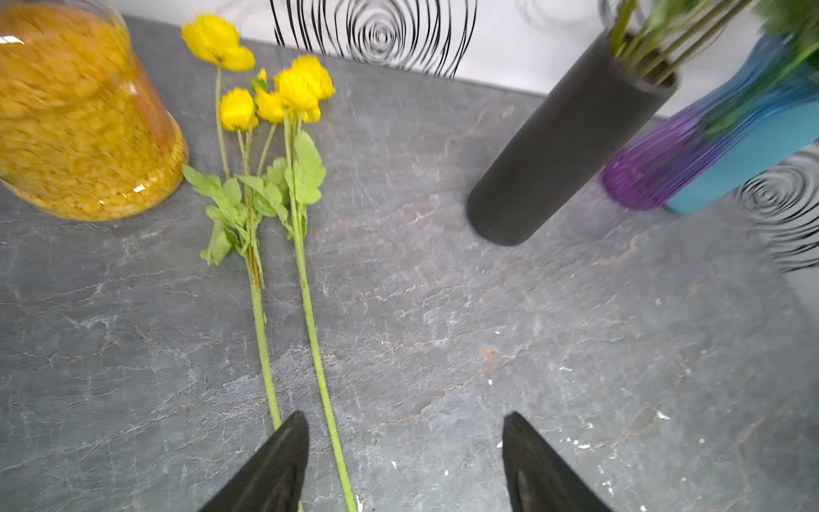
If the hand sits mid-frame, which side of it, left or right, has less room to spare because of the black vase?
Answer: right
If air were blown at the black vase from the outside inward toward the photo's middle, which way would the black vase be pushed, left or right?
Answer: left
